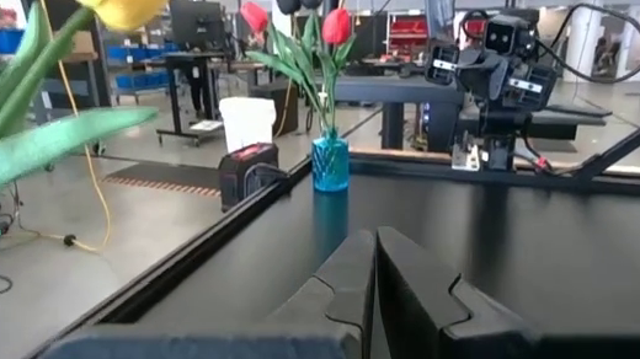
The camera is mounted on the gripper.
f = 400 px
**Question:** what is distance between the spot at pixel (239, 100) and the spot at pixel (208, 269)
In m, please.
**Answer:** Roughly 2.803 meters in a straight line.

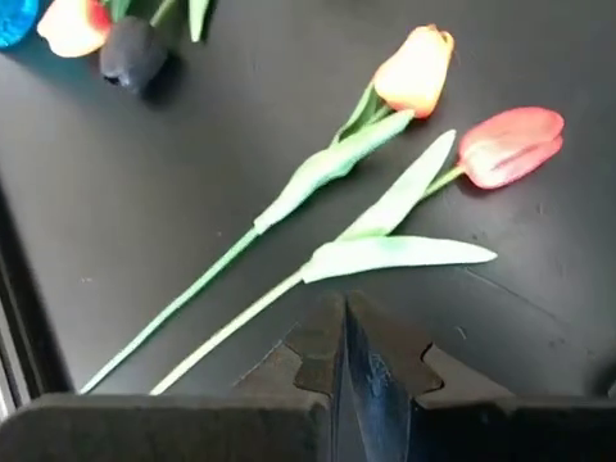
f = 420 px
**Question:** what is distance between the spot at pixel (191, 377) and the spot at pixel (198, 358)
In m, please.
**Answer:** Roughly 0.012 meters in a straight line.

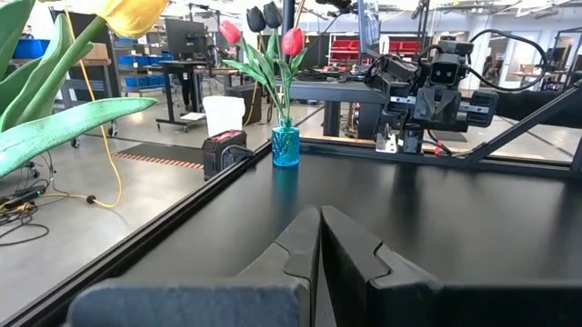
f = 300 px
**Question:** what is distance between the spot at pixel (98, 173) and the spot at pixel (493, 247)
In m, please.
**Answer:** Roughly 3.124 meters in a straight line.

